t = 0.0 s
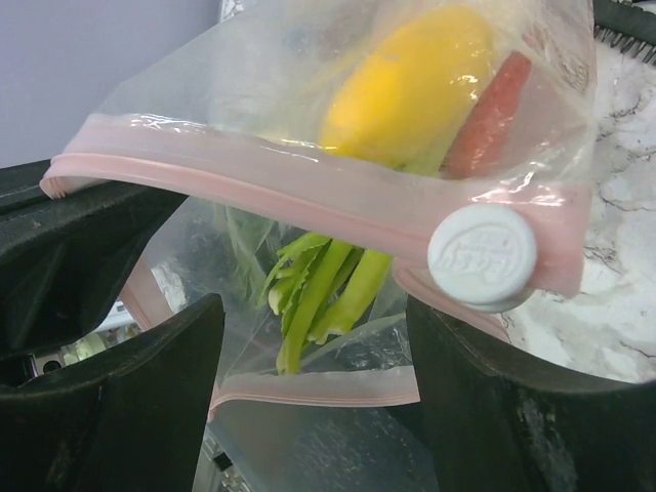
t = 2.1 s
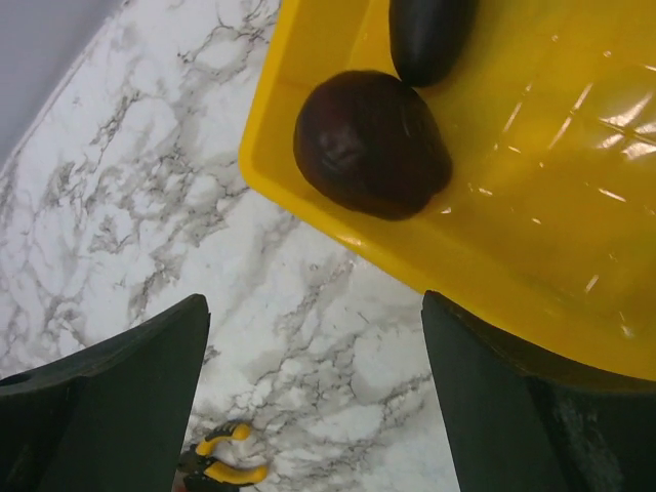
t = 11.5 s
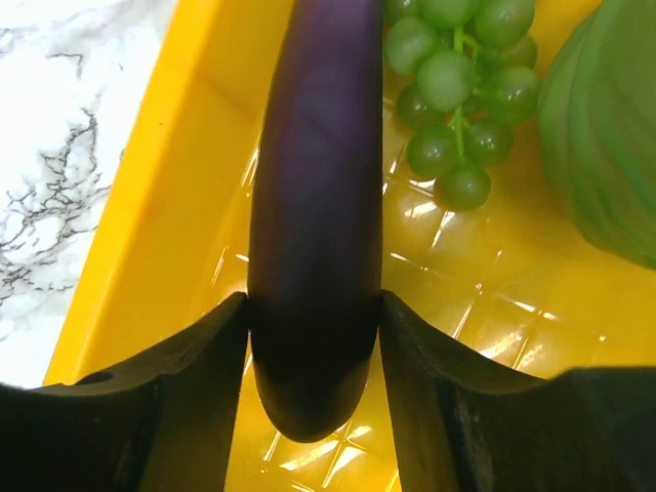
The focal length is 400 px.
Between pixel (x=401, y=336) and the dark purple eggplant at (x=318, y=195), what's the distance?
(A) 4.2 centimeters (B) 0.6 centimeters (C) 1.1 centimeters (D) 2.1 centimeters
(A)
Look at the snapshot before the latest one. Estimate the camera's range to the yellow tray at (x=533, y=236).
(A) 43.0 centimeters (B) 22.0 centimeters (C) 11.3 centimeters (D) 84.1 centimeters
(B)
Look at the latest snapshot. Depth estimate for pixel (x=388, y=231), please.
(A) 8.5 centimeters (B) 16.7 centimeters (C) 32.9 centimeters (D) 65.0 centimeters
(B)
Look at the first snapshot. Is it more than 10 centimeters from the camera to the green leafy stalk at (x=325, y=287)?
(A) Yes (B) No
(A)
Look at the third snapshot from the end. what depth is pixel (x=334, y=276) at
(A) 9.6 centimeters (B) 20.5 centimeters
(B)
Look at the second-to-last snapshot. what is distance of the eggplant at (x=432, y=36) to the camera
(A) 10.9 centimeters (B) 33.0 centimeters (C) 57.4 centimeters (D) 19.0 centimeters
(D)
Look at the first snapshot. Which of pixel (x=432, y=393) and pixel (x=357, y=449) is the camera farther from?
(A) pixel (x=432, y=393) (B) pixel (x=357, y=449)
(B)
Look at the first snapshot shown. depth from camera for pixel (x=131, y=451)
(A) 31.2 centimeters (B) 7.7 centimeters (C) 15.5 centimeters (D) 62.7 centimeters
(B)
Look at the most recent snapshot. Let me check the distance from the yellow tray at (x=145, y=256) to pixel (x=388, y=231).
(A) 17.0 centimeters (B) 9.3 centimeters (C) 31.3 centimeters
(B)
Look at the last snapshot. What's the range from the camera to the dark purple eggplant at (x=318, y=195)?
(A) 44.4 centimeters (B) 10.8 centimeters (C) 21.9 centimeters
(B)
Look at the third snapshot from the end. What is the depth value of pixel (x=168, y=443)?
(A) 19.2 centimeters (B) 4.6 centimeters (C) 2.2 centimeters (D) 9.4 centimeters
(D)
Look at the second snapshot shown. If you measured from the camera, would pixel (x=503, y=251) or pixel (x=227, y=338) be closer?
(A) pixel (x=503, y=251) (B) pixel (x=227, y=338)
(A)
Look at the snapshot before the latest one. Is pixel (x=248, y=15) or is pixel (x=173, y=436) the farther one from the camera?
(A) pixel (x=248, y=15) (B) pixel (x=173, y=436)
(A)
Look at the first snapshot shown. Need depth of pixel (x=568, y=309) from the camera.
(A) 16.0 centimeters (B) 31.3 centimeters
(B)
